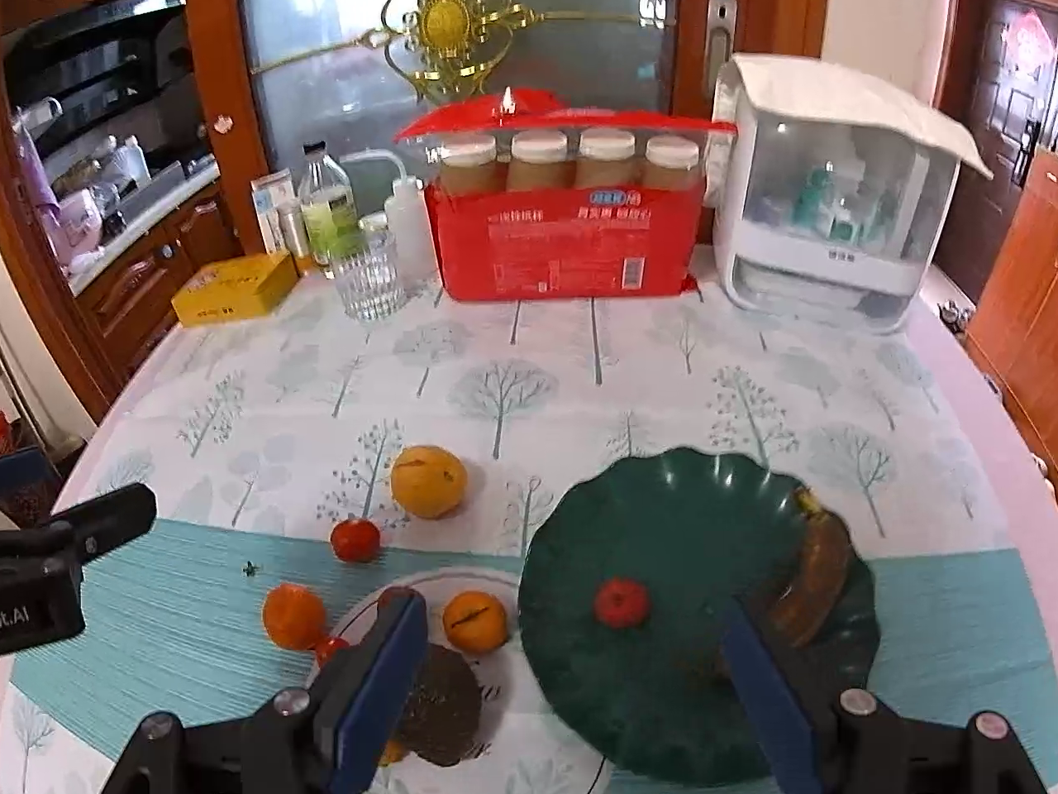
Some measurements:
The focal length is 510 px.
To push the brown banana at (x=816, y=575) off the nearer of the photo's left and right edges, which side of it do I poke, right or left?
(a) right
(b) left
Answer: (b) left
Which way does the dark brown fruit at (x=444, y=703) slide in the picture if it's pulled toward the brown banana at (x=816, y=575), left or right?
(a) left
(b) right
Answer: (b) right
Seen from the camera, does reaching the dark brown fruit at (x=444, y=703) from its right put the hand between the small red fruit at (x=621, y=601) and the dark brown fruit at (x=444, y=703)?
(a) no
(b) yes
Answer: (b) yes
